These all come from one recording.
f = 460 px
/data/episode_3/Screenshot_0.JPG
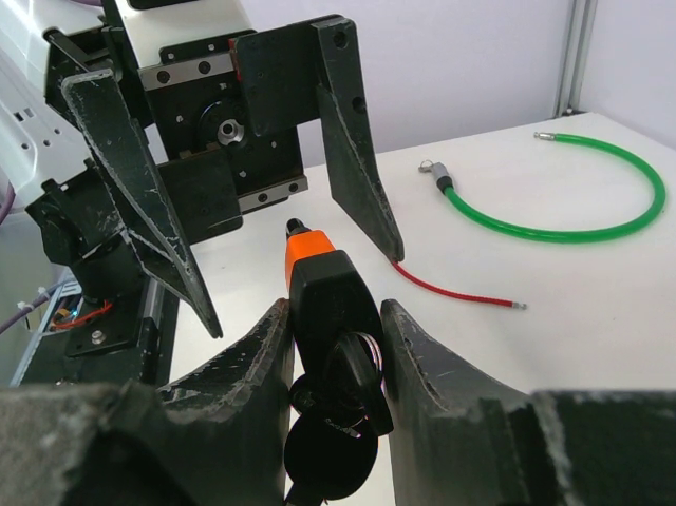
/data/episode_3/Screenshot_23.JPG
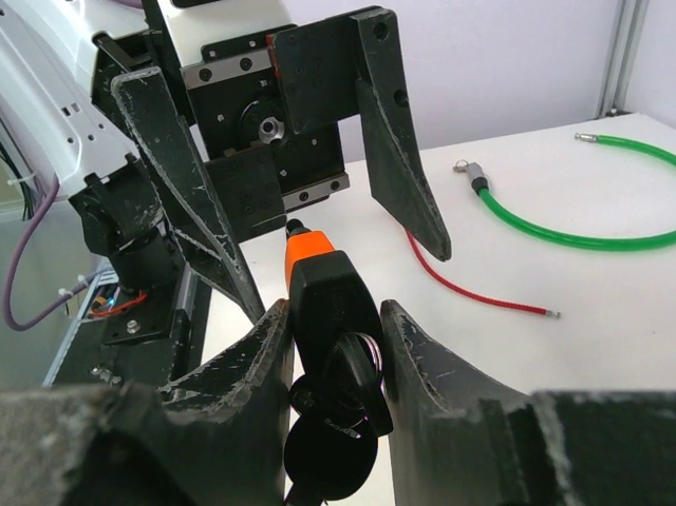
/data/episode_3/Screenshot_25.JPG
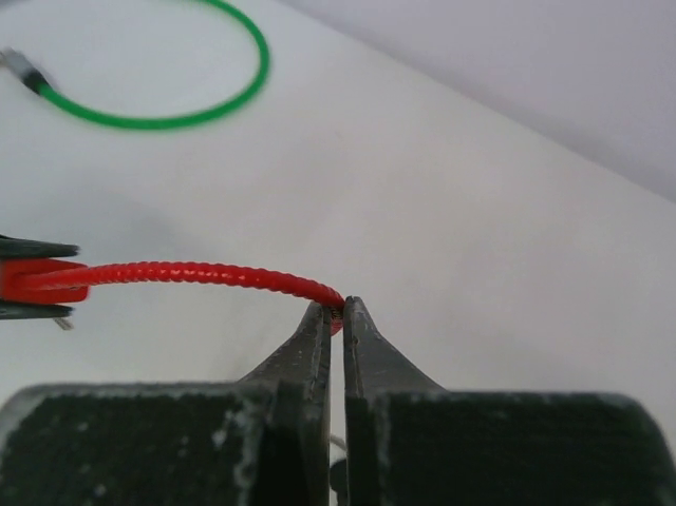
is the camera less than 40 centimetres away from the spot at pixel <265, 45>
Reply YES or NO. NO.
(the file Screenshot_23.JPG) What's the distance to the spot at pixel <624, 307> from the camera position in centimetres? 42.0
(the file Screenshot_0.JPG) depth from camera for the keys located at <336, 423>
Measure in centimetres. 11.1
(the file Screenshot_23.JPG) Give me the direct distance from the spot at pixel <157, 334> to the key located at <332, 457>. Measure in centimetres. 39.9
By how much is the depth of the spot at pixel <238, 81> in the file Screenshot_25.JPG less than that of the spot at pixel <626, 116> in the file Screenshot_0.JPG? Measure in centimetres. 18.5
